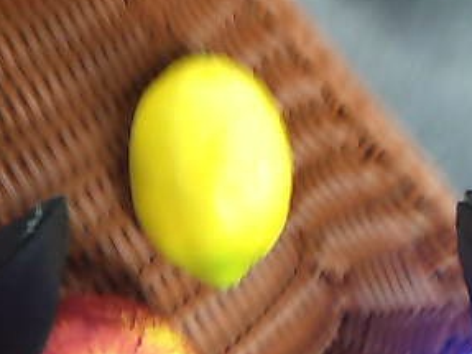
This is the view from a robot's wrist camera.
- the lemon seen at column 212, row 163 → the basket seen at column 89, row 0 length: 11cm.
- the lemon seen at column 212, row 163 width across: 6cm.
